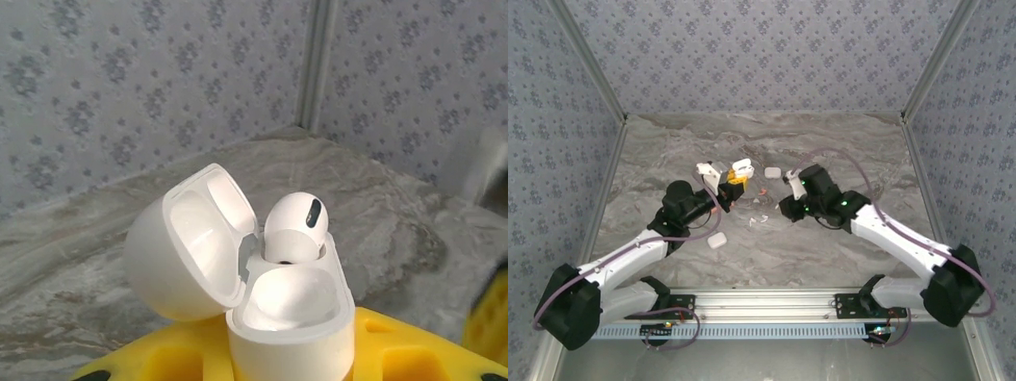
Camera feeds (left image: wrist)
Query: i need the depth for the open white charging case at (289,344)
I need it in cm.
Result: 6.3 cm
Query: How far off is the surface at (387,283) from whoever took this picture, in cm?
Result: 47.6 cm
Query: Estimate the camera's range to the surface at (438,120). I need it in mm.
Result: 732 mm
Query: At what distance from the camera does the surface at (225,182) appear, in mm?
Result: 93 mm
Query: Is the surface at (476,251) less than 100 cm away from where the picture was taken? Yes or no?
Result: Yes
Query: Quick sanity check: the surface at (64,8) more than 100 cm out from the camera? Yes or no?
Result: No
